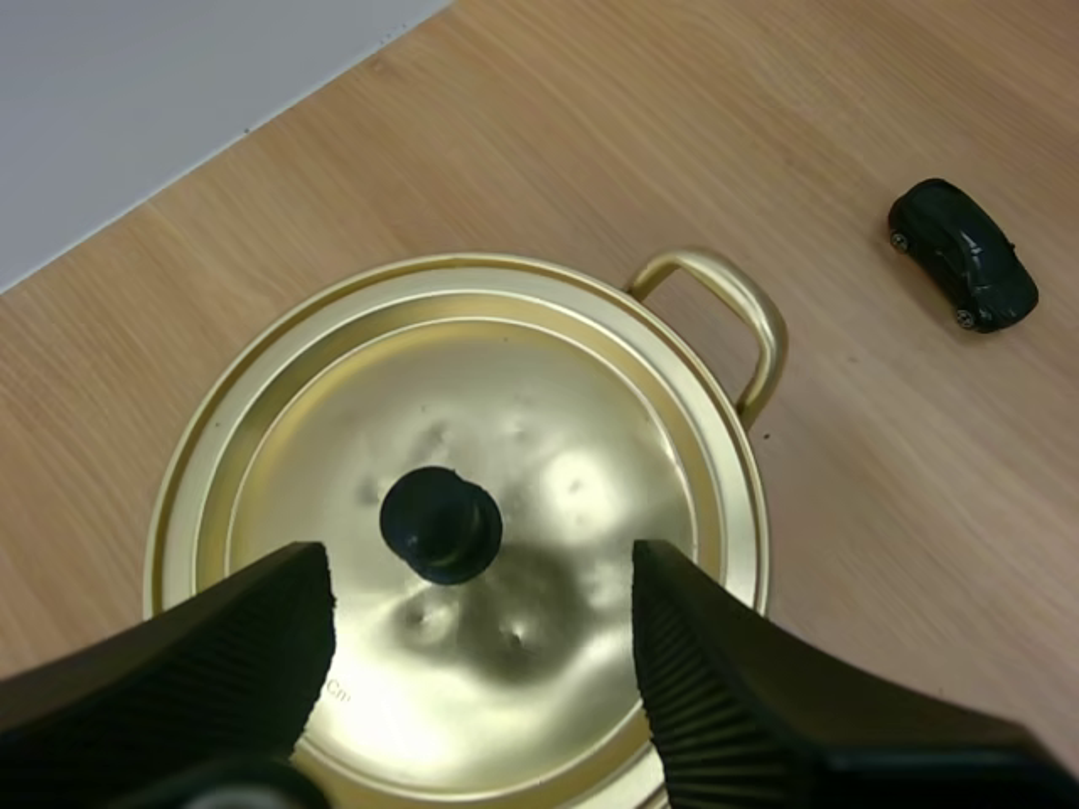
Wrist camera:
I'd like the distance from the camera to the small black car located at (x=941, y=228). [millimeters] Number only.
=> 261
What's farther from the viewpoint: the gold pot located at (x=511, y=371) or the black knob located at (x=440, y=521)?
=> gold pot
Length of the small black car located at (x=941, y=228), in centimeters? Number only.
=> 6.6
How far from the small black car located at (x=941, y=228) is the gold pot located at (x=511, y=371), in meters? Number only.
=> 0.190
